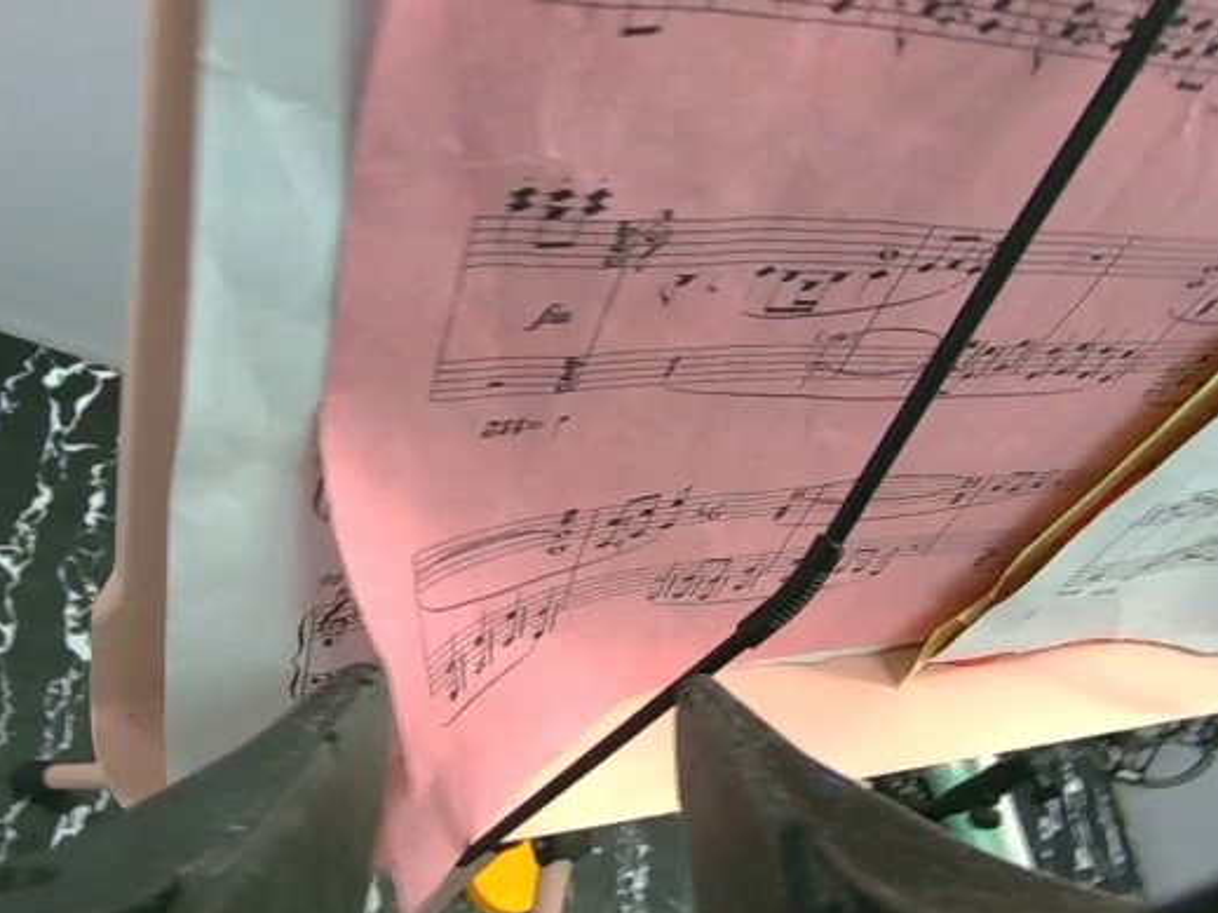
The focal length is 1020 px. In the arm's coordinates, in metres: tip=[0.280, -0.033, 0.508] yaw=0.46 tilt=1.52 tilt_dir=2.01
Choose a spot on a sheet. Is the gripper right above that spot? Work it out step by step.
Sheet: at (688, 193)
Spot straight below the gripper: (436, 793)
Gap right in the image ≈ -0.010 m (as if seen from straight overhead; perspective puts the point's pixel right of the landing spot)
Gap up in the image ≈ 0.027 m
Image right, in the arm's axes = (cos(yaw), sin(yaw)) = (cos(0.46), sin(0.46)) = (0.896, 0.444)
Image up, in the arm's axes = (-sin(yaw), cos(yaw)) = (-0.444, 0.896)
Move = gap right × image right + gap up × image up = -0.010 × (0.896, 0.444) + 0.027 × (-0.444, 0.896) = (-0.021, 0.020) m
Goal = tip + move = (0.280, -0.033) + (-0.021, 0.020) = (0.259, -0.013) m
Distance to move = √((-0.021)² + 0.020²) = 0.029 m
Lined up (within 0.02 m)? 0.029 ≥ 0.02, so no
